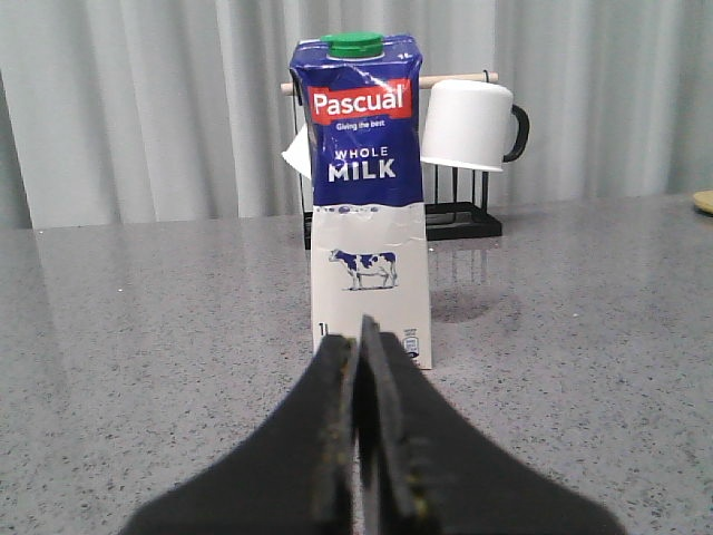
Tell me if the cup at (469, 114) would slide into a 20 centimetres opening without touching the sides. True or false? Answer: True.
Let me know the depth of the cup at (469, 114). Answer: 55.9 centimetres.
